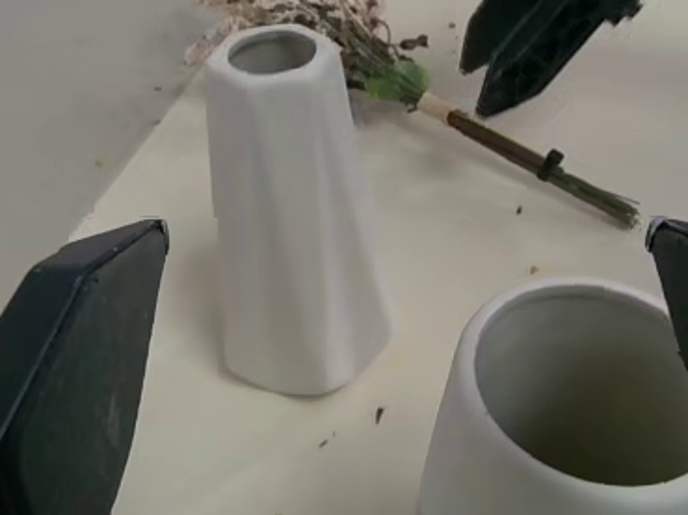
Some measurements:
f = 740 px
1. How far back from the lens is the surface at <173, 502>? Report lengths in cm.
Approx. 28.0 cm
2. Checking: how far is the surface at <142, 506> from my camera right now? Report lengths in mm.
Approx. 280 mm
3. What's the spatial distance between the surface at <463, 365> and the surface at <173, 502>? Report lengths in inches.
Approx. 6.6 in
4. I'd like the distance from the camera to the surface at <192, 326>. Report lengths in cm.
Approx. 33.8 cm
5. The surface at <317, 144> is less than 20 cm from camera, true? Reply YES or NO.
NO
